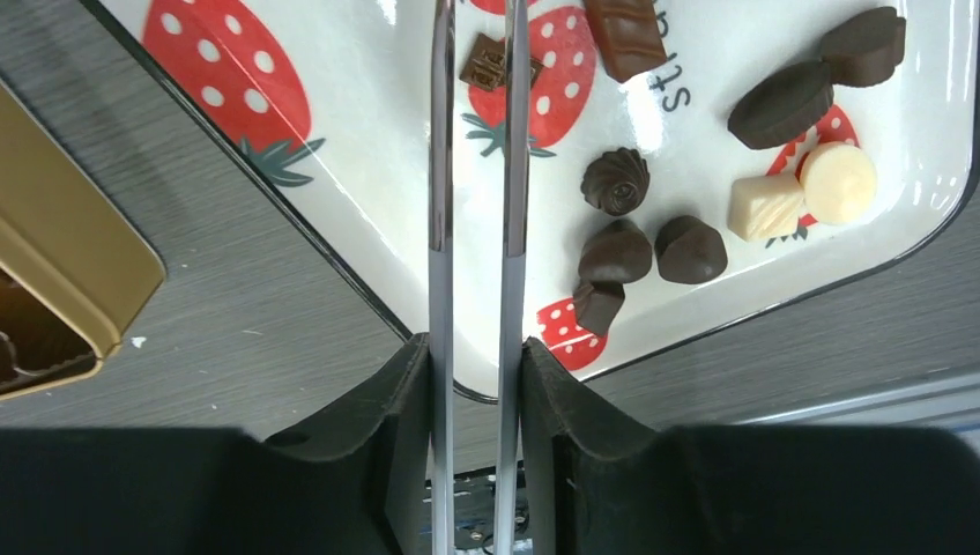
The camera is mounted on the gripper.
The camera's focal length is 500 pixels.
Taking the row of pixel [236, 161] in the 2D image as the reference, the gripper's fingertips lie below it.
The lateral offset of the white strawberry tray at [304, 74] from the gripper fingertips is 2.6 inches left.
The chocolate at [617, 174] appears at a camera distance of 8.2 inches.
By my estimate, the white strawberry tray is 7.5 inches from the camera.
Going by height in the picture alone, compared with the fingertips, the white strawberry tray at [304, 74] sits higher.
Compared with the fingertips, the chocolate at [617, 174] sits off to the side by 2.3 inches right.
